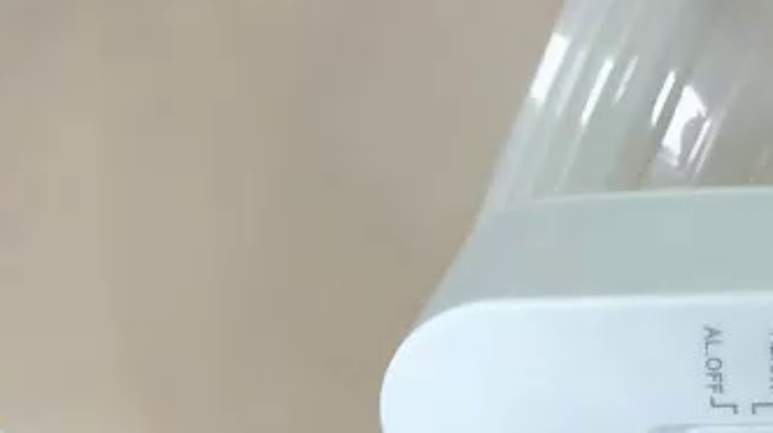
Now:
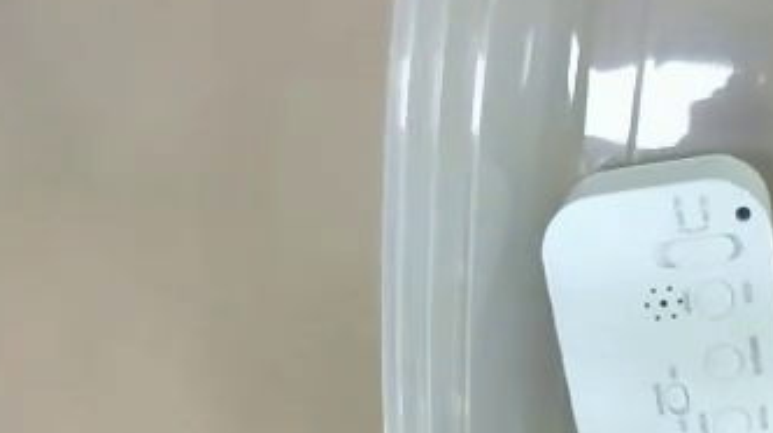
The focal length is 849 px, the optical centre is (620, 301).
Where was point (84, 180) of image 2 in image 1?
out of view
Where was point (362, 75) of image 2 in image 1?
out of view
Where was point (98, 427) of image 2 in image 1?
[137, 180]
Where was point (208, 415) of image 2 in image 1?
[255, 195]
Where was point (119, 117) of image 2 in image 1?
out of view
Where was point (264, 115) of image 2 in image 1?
out of view
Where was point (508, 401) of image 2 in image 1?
hidden
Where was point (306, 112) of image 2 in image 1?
out of view
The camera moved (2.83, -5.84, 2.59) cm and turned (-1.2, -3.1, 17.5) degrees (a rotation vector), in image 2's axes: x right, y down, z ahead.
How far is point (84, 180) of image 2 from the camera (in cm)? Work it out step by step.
Same point in image 1: out of view, so can't triangulate
Estimated depth ~ 32.3 cm
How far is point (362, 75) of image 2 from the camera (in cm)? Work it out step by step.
Same point in image 1: out of view, so can't triangulate
Estimated depth ~ 29.4 cm
